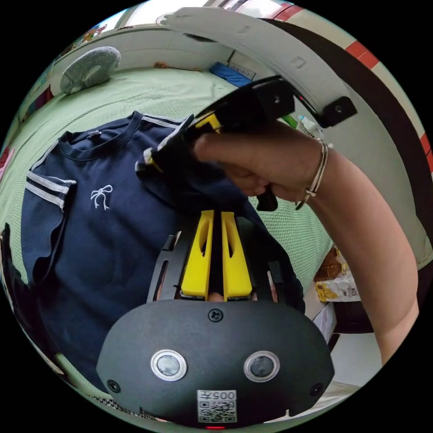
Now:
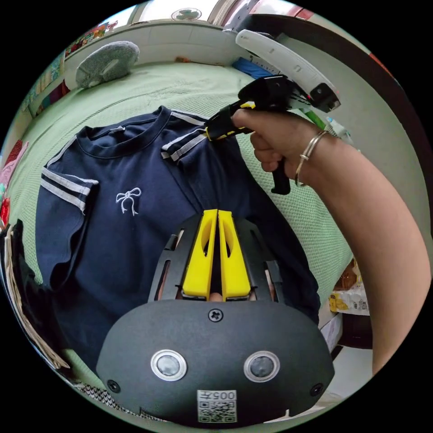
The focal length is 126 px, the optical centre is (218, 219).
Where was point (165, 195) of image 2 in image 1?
[134, 190]
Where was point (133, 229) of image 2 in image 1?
[106, 223]
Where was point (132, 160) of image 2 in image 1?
[106, 161]
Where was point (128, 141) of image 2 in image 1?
[103, 144]
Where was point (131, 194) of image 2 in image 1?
[103, 191]
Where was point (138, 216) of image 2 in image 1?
[109, 210]
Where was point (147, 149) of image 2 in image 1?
[120, 151]
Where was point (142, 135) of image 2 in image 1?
[116, 138]
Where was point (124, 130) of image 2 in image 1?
[100, 133]
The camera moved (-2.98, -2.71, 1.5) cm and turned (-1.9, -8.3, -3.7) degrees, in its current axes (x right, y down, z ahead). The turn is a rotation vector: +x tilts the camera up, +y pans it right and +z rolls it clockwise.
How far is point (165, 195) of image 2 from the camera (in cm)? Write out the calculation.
Match in image 1: (134, 190)
Lens distortion: too large to triangulate
Estimated depth ≈ 20.2 cm
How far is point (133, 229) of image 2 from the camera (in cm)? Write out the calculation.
Match in image 1: (106, 223)
Lens distortion: too large to triangulate
Estimated depth ≈ 17.3 cm
